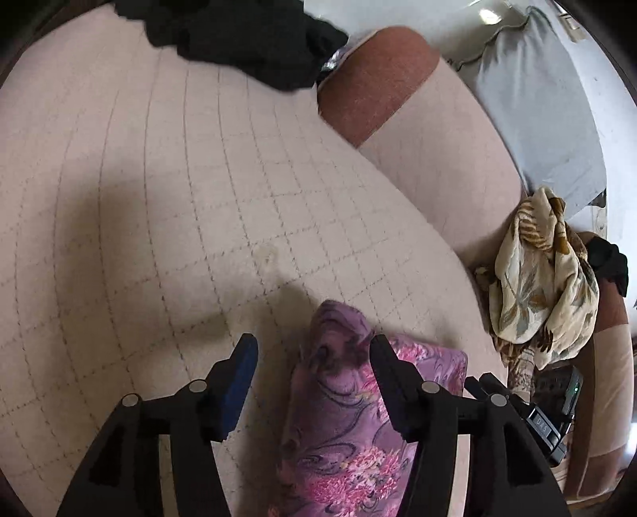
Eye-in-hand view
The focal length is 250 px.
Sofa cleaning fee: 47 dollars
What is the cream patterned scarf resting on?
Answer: It is draped on the arm of the sofa.
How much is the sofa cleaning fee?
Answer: 47 dollars
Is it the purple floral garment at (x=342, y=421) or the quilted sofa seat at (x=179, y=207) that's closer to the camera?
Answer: purple floral garment
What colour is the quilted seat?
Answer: Beige
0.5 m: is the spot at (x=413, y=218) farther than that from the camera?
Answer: No
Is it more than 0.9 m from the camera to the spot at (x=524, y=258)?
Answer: No
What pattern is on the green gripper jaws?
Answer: The gripper jaws are plain black.
